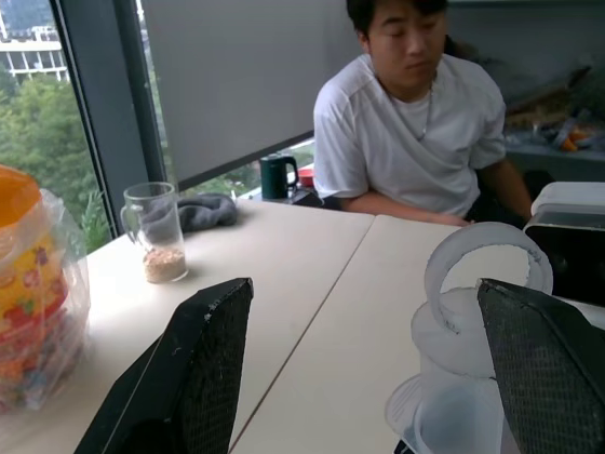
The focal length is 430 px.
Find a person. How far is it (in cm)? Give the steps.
Location: (416, 118)
Endpoints: (317, 97), (503, 120)
Apparent size = √((503 - 317)² + (120 - 97)²) = 187 px
True size ≈ 45.0 cm
Distance from the camera = focal length × true size / apparent size = 430 × 45.0 / 187 = 103.5 cm
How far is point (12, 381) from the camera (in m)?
0.369
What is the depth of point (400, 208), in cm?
102.1
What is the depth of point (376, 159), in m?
0.986
